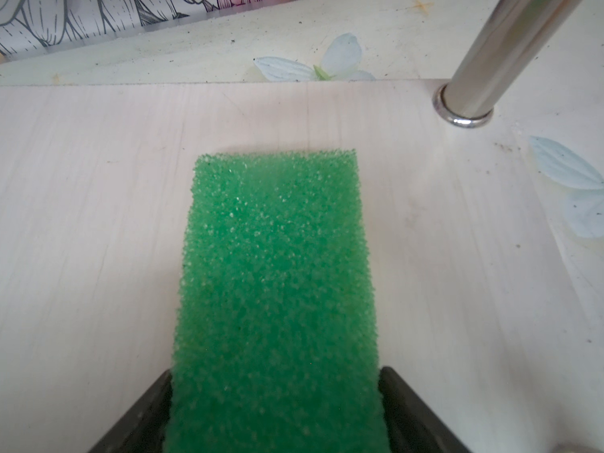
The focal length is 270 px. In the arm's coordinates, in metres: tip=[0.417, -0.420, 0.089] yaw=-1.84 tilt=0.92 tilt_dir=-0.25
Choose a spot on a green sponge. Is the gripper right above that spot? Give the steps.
Green sponge: pixel (277, 408)
Where the gripper would land: (277, 388)
Error right in the picture: about 0.001 m
Error up in the picture: about -0.004 m
Picture right, in the arm's axes = (cos(yaw), sin(yaw)) = (cos(-1.84), sin(-1.84)) = (-0.266, -0.964)
Picture up, in the arm's axes = (-sin(yaw), cos(yaw)) = (0.964, -0.266)
Move = error right * picture right + error up * picture up = 0.001 * (-0.266, -0.964) + (-0.004) * (0.964, -0.266) = (-0.004, 0.000) m
New position = tip + move = (0.417, -0.420) + (-0.004, 0.000) = (0.413, -0.420) m
Length of the move = sqrt((-0.004)^2 + 0.000^2) = 0.004 m
Lined up (within 0.02 m)? 0.004 < 0.02, so yes
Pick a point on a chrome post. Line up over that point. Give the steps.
Chrome post: pixel (523, 22)
Where the gripper would land: (277, 388)
Error right in the picture: about 0.096 m
Error up in the picture: about 0.118 m
Picture right, in the arm's axes = (cos(yaw), sin(yaw)) = (cos(-1.84), sin(-1.84)) = (-0.266, -0.964)
Picture up, in the arm's axes = (-sin(yaw), cos(yaw)) = (0.964, -0.266)
Move = error right * picture right + error up * picture up = 0.096 * (-0.266, -0.964) + 0.118 * (0.964, -0.266) = (0.088, -0.124) m
New position = tip + move = (0.417, -0.420) + (0.088, -0.124) = (0.505, -0.544) m
Length of the move = sqrt(0.088^2 + (-0.124)^2) = 0.152 m
Lined up already (within 0.02 m)? 0.152 >= 0.02, so no
